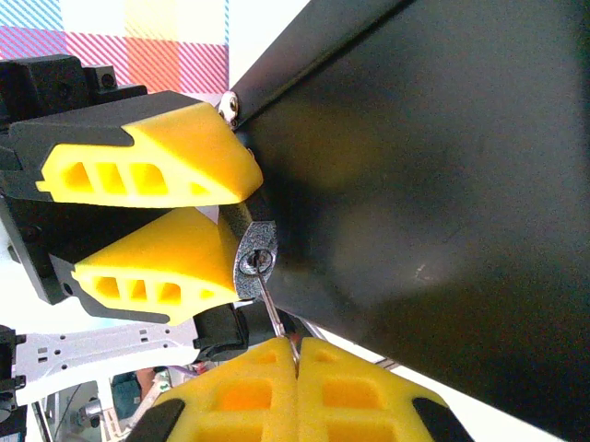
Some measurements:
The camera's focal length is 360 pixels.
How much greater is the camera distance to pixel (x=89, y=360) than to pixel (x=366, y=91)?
32.5 cm

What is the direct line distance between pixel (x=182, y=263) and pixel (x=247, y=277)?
2.6 cm

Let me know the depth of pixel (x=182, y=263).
12.4 cm

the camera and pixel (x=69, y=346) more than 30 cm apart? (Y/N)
Y

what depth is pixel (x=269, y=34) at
49.1 cm

